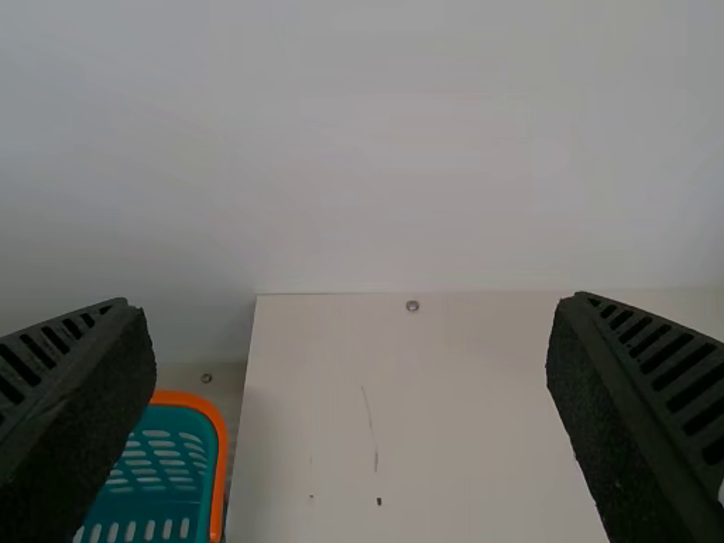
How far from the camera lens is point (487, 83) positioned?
0.419m

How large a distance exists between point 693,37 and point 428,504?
1.391 ft

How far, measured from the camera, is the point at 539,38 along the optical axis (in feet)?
1.285

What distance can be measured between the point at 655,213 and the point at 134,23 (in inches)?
18.92

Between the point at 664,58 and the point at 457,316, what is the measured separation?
1.017ft

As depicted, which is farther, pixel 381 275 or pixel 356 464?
pixel 381 275

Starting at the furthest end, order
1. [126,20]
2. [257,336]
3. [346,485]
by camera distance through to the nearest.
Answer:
[257,336] → [346,485] → [126,20]

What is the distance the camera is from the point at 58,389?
0.087m

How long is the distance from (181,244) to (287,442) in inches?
8.55

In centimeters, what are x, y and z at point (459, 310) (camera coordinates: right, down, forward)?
(10.6, 4.3, 59.5)

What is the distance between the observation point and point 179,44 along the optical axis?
397mm

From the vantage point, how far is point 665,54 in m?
0.399

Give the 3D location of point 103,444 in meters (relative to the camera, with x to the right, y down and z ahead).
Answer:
(-0.044, 0.030, 0.096)

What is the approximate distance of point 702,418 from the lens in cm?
7.6

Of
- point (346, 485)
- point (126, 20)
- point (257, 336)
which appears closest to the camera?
point (126, 20)

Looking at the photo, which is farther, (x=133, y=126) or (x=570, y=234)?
(x=570, y=234)

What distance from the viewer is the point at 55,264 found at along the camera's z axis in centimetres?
57.0

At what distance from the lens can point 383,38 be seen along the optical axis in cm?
39.3

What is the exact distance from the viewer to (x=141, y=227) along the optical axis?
21.02 inches

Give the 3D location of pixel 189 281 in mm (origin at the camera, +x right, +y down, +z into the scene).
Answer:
(-182, 10, 594)

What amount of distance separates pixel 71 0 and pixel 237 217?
0.215 metres

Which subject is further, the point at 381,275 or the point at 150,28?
the point at 381,275
